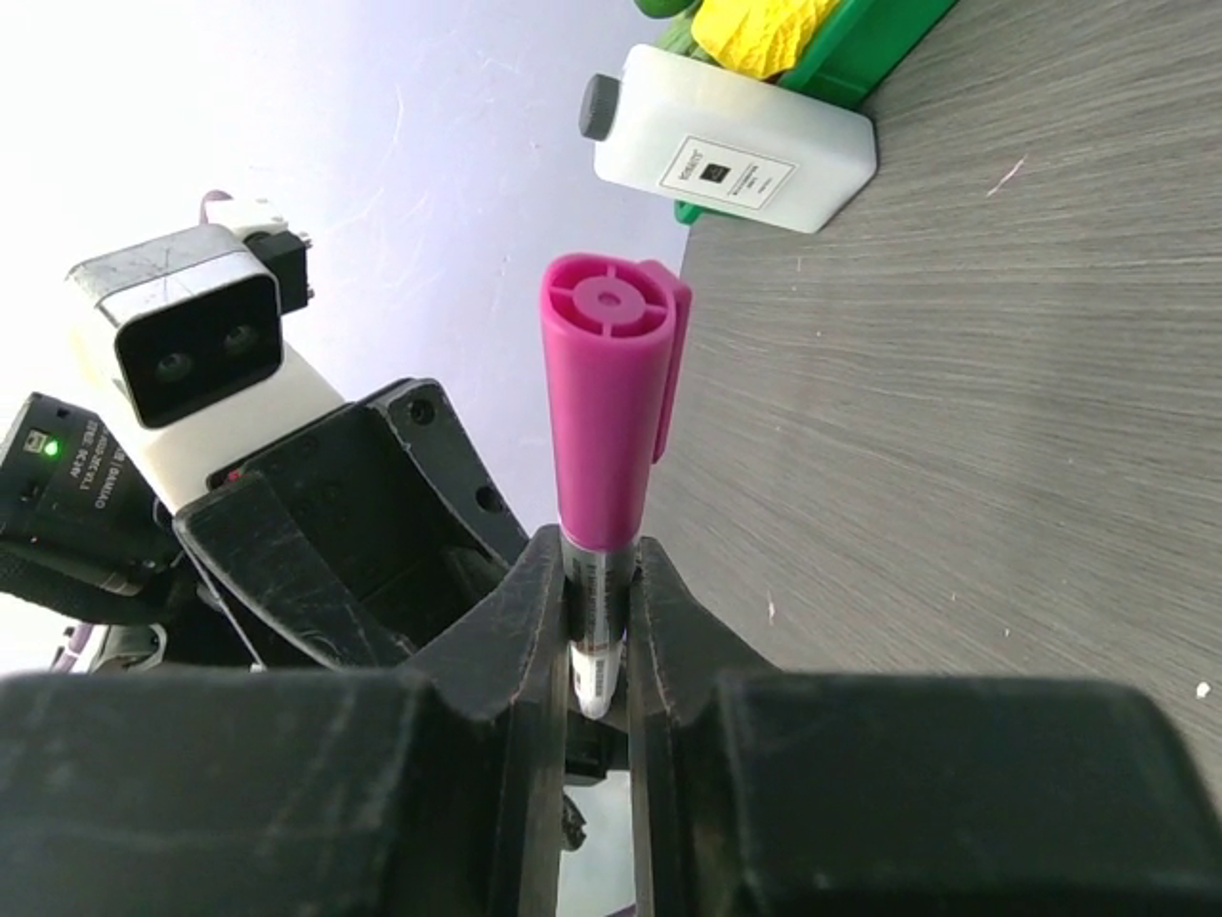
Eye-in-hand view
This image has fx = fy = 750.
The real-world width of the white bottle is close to eight centimetres.
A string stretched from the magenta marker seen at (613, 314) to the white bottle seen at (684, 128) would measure thirty-nine centimetres.
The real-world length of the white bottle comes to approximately eighteen centimetres.
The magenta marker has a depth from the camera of eight centimetres.
